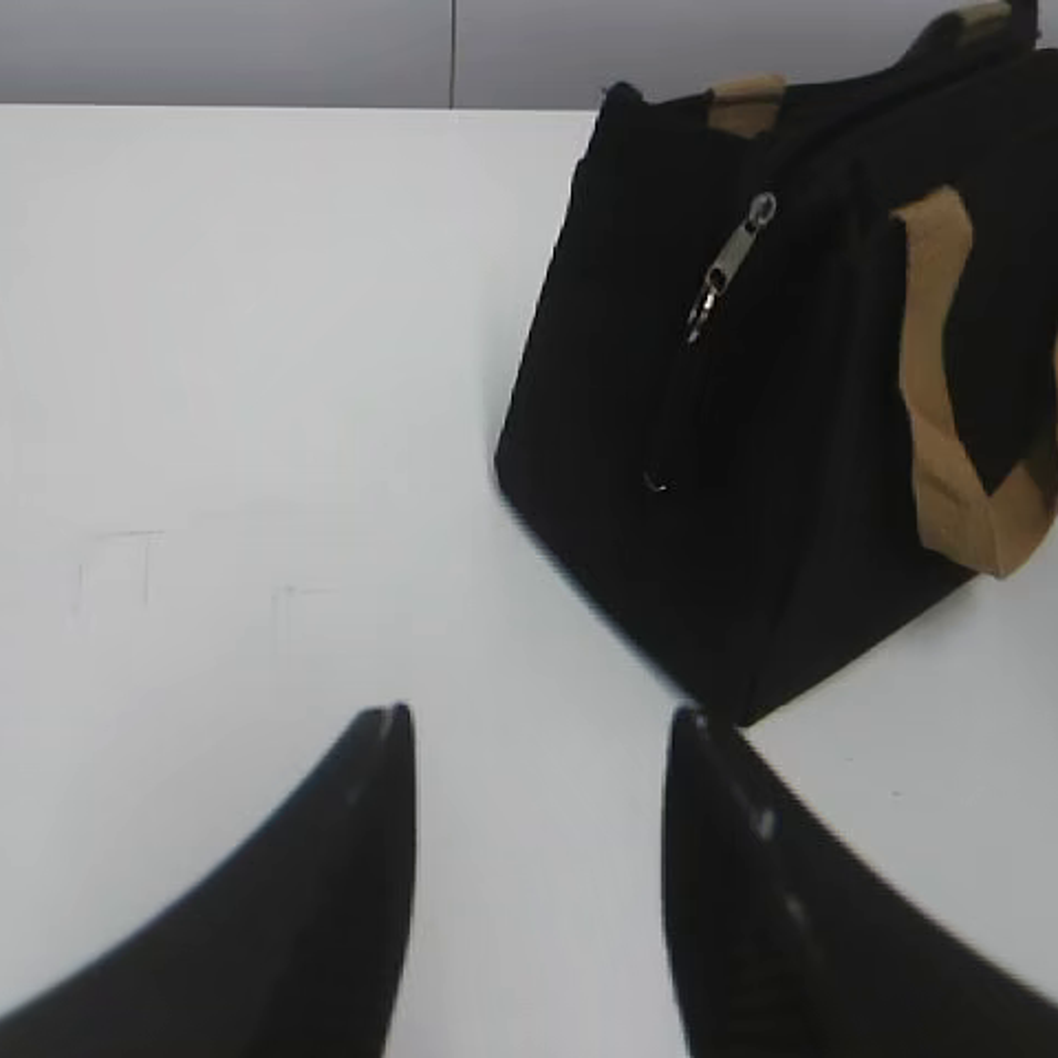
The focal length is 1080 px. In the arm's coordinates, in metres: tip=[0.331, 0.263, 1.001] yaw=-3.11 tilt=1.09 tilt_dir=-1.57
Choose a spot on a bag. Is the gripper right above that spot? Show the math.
Bag: at (922, 342)
Where the gripper would land: below the picture
Offset right in the picture: about 0.118 m
Offset up in the picture: about 0.192 m
Picture right, in the arm's axes = (cos(yaw), sin(yaw)) = (cos(-3.11), sin(-3.11)) = (-1.000, -0.032)
Picture up, in the arm's axes = (-sin(yaw), cos(yaw)) = (0.032, -1.000)
Move = offset right * picture right + offset up * picture up = 0.118 * (-1.000, -0.032) + 0.192 * (0.032, -1.000) = (-0.112, -0.196) m
Goal = tip + move = (0.331, 0.263) + (-0.112, -0.196) = (0.219, 0.067) m
Distance to move = sqrt((-0.112)^2 + (-0.196)^2) = 0.226 m
Lined up (within 0.02 m)? 0.226 >= 0.02, so no
